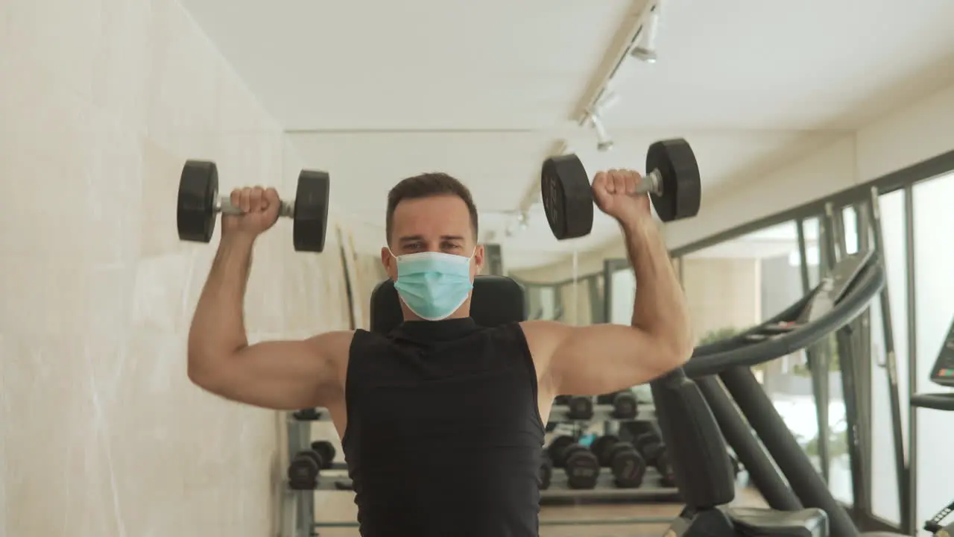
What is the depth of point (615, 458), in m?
3.738
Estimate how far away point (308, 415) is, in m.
3.607
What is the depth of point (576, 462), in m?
3.686
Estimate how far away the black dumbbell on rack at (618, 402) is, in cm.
408.2
